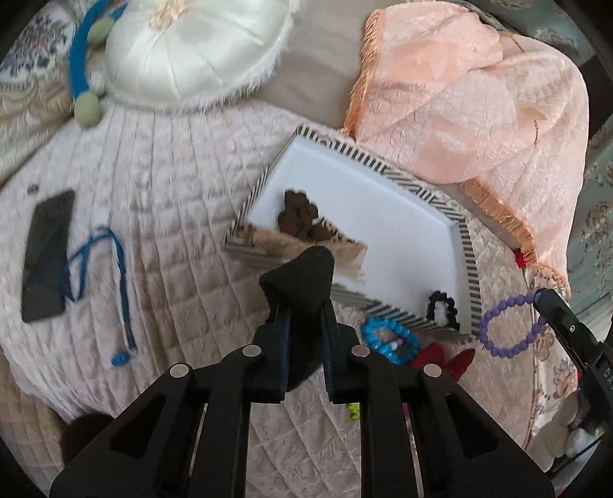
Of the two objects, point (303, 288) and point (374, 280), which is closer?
point (303, 288)

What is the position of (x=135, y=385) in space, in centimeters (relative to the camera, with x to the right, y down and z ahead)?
(-13.7, 11.0, 13.2)

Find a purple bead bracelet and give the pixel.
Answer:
(512, 326)

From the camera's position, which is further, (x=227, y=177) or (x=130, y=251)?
(x=227, y=177)

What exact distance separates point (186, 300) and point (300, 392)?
0.127 m

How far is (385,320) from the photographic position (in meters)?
0.232

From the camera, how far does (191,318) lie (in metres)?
0.180

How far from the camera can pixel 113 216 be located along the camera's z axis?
0.189m

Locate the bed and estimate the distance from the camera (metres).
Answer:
(172, 192), 0.235 metres

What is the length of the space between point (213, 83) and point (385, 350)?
0.427 meters

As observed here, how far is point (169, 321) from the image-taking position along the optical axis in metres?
0.171

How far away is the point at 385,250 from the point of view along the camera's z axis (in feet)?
0.950

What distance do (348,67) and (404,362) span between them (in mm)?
491

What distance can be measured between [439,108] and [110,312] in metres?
0.572

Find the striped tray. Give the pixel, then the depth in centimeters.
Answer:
[473, 268], 29.8 centimeters

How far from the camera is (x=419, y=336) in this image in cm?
24.4

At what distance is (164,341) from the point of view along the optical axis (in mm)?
160

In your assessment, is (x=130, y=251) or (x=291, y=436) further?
(x=130, y=251)

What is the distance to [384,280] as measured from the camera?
26.5 cm

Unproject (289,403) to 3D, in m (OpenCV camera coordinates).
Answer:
(-0.012, 0.126, 0.168)

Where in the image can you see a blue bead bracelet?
[389,339]
